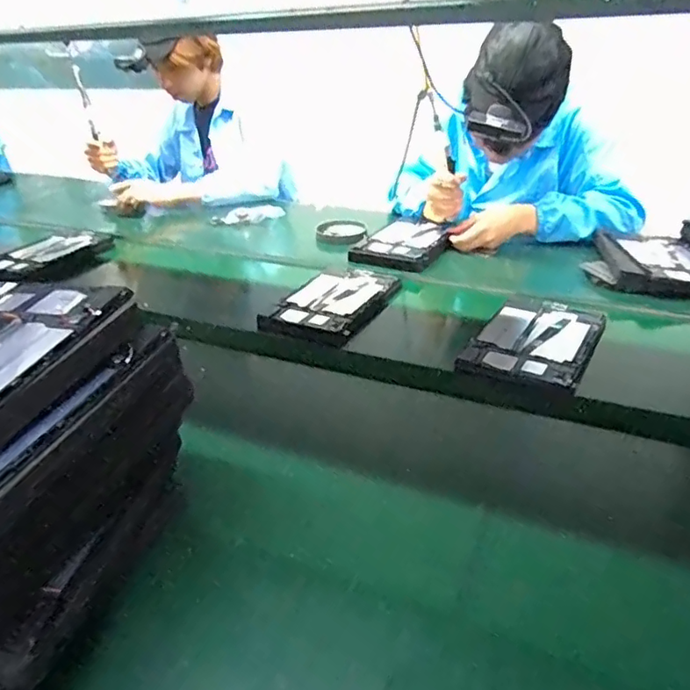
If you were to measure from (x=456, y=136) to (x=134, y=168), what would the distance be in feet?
3.363

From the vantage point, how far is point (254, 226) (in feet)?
4.769

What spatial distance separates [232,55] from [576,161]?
0.987 m

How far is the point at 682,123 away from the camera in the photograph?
1.235 meters

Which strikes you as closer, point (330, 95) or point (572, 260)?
point (572, 260)

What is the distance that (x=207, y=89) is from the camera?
5.678 feet

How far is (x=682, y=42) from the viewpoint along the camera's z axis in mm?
1170

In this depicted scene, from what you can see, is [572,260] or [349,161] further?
[349,161]

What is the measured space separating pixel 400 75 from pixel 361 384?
3.984ft

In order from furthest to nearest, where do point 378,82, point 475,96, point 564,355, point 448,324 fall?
1. point 378,82
2. point 448,324
3. point 475,96
4. point 564,355

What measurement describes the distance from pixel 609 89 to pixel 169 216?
3.959 feet

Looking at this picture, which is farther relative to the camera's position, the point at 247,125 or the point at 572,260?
the point at 247,125

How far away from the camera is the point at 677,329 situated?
952 millimetres

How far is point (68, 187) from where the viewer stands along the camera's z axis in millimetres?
2263

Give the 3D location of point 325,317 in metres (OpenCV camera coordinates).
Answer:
(-0.032, -0.044, 0.896)

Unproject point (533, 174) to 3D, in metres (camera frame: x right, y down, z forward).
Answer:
(0.459, -0.416, 1.363)

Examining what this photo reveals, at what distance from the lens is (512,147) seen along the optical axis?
3.946 feet

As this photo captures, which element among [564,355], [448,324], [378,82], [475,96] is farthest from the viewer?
[378,82]

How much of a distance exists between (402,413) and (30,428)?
1.531 feet

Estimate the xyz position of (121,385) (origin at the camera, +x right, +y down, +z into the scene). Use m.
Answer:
(-0.175, 0.032, 0.439)

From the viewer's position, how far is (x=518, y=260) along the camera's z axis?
1183mm

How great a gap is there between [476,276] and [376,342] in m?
0.275

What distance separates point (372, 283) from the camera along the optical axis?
1.020 meters
